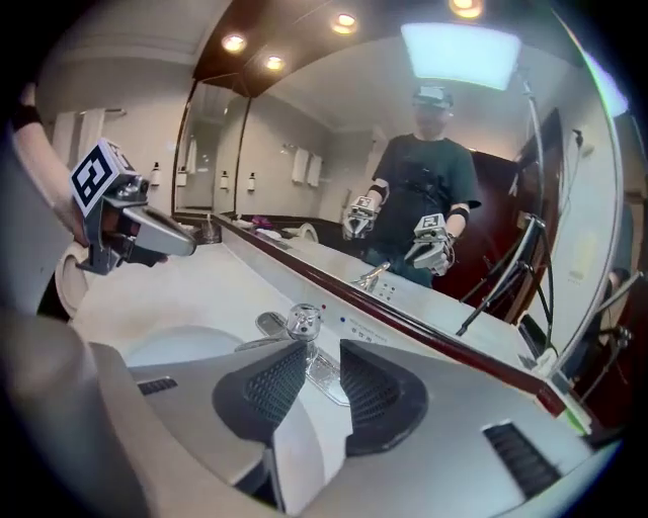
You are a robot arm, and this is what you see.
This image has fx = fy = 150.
**Question:** Find the depth of pixel column 244, row 358. Tell me briefly.
**Answer:** Pixel column 244, row 358 is at a depth of 0.072 m.

**Question:** Is it the case that pixel column 304, row 171 lies farther from the camera than the handle located at column 302, row 323? (yes/no)
**Answer:** yes

**Question:** distance pixel column 406, row 159 and the handle located at column 302, row 323
Use a full sentence.
**Answer:** The segment joining pixel column 406, row 159 and the handle located at column 302, row 323 has a length of 0.857 m.

**Question:** Let me know the depth of pixel column 406, row 159. Use a full sentence.
**Answer:** From the look of it, pixel column 406, row 159 is 0.635 m from the camera.

